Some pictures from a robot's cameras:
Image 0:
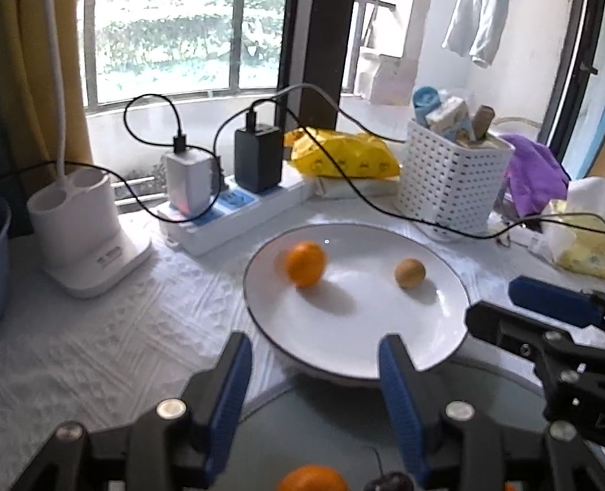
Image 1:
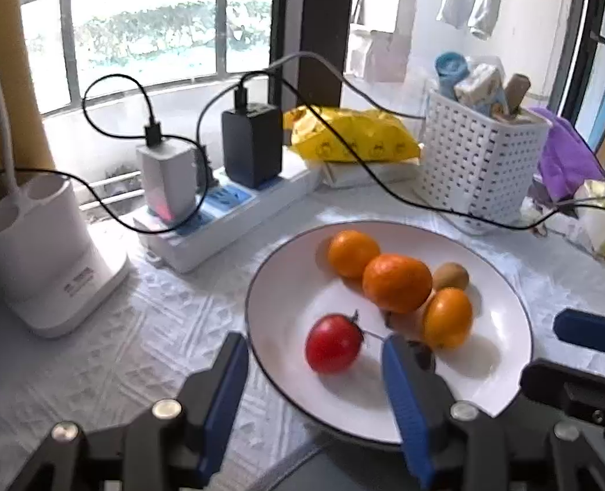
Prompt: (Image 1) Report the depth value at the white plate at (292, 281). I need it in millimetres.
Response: Around 237 millimeters.

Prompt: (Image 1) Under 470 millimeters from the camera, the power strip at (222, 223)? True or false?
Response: True

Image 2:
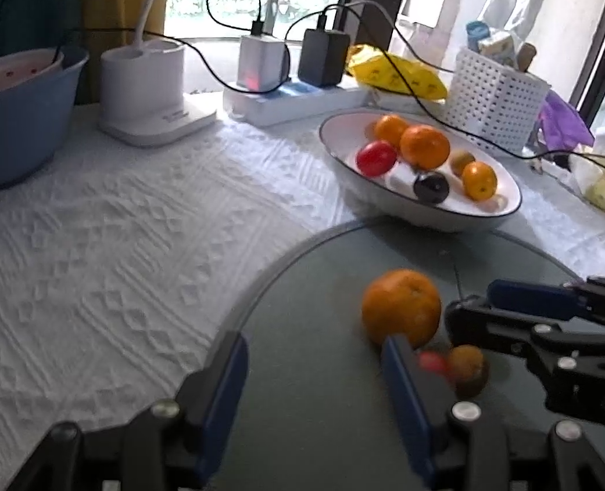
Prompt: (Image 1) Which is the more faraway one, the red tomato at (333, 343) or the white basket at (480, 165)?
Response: My answer is the white basket.

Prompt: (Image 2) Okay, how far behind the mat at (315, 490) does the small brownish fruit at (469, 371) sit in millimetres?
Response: It's 26 millimeters farther away.

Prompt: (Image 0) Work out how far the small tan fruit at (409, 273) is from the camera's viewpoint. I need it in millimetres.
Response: 294 millimeters or so.

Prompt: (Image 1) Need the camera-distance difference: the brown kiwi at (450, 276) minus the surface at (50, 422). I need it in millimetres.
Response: The brown kiwi at (450, 276) is 79 millimeters farther back.

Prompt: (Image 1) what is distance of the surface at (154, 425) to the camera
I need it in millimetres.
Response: The depth is 71 millimeters.

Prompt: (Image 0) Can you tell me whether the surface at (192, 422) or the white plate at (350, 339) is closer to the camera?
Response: The surface at (192, 422) is in front.

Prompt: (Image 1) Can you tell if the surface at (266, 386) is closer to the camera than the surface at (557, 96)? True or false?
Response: True

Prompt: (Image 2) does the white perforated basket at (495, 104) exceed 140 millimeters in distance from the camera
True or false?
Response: True

